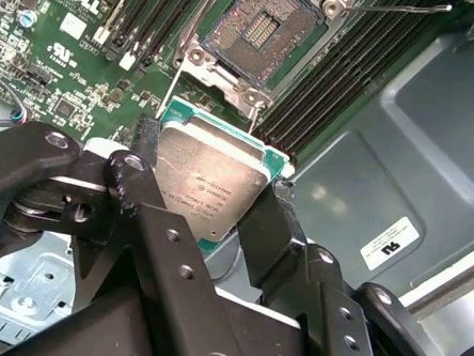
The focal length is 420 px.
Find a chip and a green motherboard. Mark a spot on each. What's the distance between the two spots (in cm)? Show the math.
Chip: pixel (271, 18), depth ≈ 25.6 cm
Green motherboard: pixel (89, 25), depth ≈ 26.2 cm
Offset across the image ≈ 11.3 cm
Depth offset = 26.2 - 25.6 = 0.6 cm
Straight-line distance = sqrt(offset across the image^2 + depth offset^2) = sqrt(11.3^2 + 0.6^2) = 11.3 cm
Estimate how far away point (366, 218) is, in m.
0.239
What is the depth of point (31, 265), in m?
0.270
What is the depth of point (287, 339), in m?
0.086
